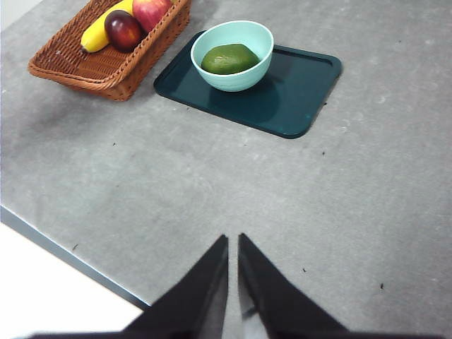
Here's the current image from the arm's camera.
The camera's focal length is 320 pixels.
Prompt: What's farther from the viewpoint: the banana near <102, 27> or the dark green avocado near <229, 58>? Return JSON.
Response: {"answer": "banana"}

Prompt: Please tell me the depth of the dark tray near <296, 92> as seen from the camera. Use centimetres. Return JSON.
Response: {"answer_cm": 46.6}

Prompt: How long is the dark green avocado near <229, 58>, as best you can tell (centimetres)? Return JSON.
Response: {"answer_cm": 8.1}

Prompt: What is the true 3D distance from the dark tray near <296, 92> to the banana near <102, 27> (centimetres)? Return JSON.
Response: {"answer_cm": 36.3}

